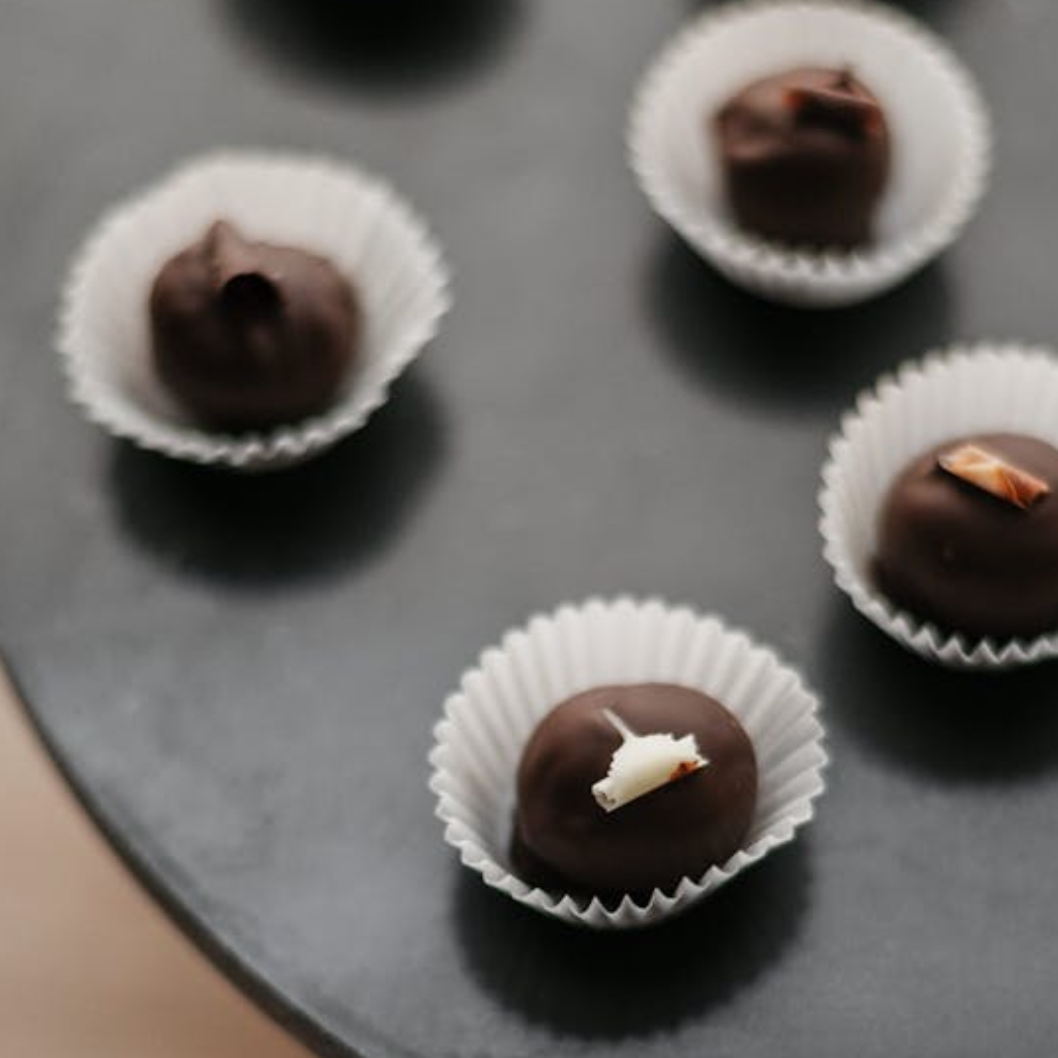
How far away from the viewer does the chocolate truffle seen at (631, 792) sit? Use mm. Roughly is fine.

407

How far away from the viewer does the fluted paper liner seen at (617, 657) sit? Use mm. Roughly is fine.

437

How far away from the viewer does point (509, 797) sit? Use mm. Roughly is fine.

433

